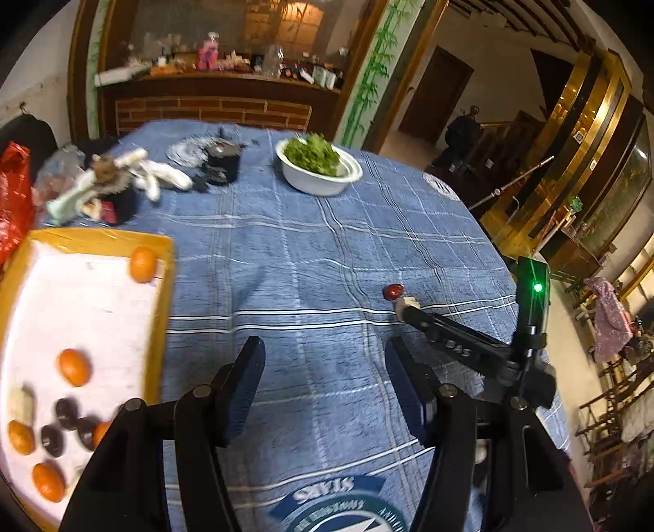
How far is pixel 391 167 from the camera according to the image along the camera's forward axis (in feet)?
1.872

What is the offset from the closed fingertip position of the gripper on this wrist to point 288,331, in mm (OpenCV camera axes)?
(-35, 17, 98)

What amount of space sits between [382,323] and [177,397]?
8.73 inches

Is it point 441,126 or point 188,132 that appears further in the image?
point 441,126

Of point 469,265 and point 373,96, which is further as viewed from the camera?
point 373,96

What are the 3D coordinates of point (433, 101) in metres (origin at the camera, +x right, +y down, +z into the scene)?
(2.013, -3.245, 3.563)

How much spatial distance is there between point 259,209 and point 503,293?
1.481 feet

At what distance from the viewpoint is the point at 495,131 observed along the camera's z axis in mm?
2383

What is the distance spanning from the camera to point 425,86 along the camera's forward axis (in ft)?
10.968

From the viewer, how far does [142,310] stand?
0.194 metres

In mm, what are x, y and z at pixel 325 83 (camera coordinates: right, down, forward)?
(-3, -813, 842)

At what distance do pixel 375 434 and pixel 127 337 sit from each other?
0.243 meters

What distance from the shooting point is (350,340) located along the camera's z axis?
0.807ft

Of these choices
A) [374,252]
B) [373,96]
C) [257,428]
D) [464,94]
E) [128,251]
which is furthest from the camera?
[464,94]

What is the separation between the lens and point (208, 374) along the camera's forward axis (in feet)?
0.604

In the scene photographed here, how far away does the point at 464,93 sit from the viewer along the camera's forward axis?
341.1cm

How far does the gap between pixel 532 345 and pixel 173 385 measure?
286mm

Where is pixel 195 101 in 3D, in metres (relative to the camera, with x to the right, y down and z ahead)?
(-0.551, -0.734, 0.766)

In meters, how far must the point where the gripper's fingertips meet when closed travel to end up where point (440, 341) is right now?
0.110

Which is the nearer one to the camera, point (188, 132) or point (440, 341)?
point (440, 341)

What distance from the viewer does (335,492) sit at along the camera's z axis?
14.8 cm

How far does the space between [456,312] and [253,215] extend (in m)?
0.316

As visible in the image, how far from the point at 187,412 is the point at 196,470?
22 mm

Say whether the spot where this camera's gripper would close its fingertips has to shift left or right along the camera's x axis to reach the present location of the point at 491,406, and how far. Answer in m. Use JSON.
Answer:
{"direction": "right", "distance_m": 0.057}

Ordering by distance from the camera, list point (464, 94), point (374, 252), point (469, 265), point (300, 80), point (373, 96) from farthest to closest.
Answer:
1. point (464, 94)
2. point (373, 96)
3. point (300, 80)
4. point (469, 265)
5. point (374, 252)

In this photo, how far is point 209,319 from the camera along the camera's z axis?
0.216m

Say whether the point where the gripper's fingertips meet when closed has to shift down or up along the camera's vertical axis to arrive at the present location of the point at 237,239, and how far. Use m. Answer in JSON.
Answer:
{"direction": "up", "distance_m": 0.077}
